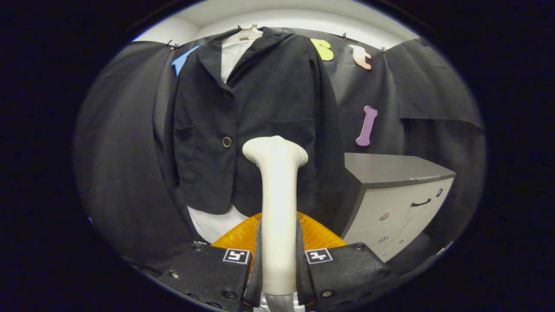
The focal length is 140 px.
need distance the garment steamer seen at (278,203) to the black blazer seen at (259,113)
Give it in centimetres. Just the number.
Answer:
21.8
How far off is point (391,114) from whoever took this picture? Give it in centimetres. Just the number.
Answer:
67.9
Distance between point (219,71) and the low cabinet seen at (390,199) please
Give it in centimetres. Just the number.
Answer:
56.1
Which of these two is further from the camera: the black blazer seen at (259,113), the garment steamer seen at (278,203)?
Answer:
black blazer
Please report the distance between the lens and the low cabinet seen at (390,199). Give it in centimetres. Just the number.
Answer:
24.5
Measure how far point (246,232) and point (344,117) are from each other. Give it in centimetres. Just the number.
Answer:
82.0
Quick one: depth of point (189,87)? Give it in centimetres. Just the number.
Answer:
26.0
